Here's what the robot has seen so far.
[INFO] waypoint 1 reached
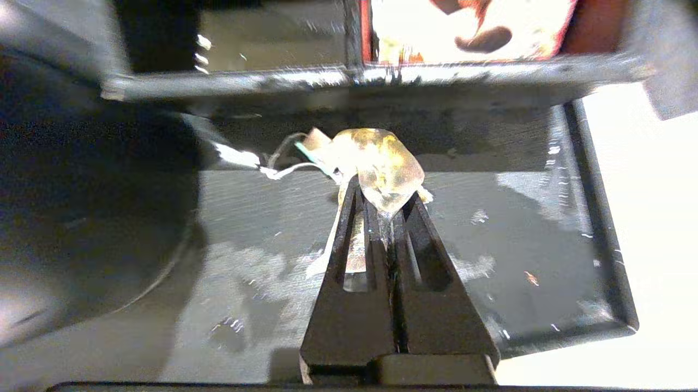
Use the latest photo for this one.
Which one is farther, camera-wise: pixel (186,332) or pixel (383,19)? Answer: Pixel (186,332) is the more distant one.
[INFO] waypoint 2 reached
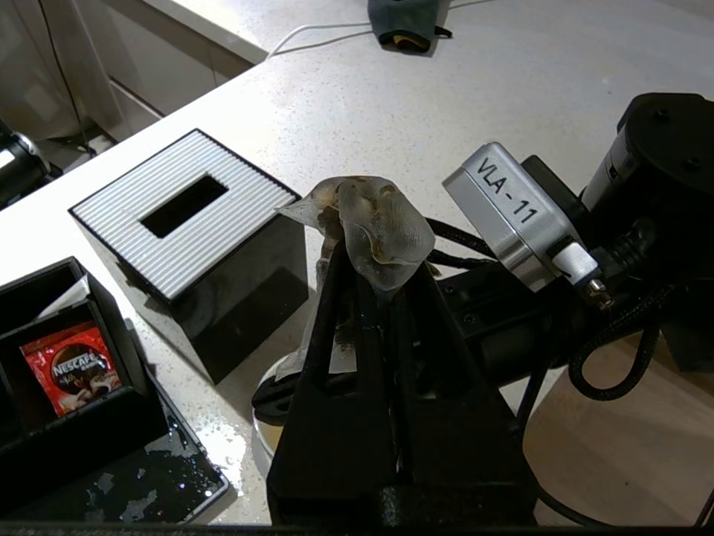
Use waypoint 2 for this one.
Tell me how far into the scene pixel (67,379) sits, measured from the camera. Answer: It's 38.7cm away.
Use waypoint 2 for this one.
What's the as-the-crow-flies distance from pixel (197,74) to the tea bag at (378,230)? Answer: Looks like 98.9cm.
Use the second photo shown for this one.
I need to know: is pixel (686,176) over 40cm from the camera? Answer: No.
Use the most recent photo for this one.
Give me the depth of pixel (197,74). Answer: I'd say 96.2cm.
